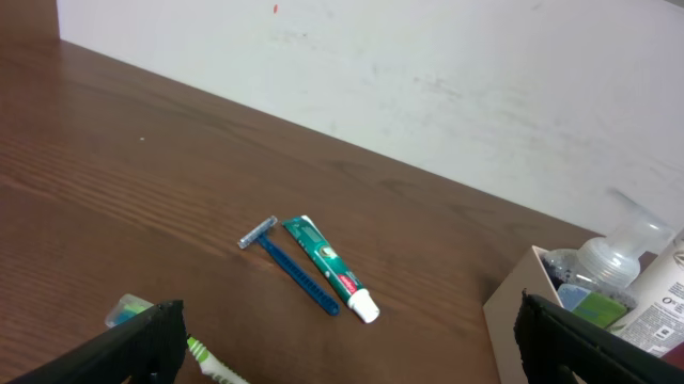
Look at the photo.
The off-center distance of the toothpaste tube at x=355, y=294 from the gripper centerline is one centimetre to the right.
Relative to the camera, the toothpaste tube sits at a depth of thirty-one centimetres.
